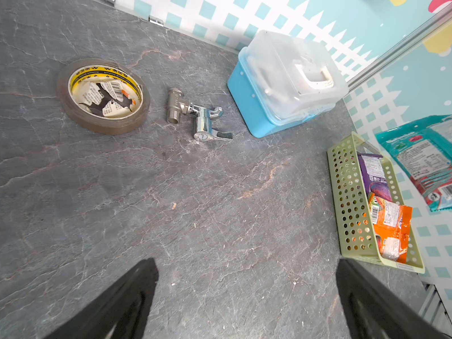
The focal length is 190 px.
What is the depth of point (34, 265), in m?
0.180
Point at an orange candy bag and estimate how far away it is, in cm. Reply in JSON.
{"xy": [390, 215], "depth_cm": 42.3}
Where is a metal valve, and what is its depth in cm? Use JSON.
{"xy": [179, 105], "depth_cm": 30.6}
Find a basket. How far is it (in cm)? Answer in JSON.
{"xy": [354, 225], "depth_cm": 41.1}
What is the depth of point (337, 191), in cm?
47.7
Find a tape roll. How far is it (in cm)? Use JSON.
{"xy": [104, 95], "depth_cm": 25.4}
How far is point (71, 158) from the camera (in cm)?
22.3
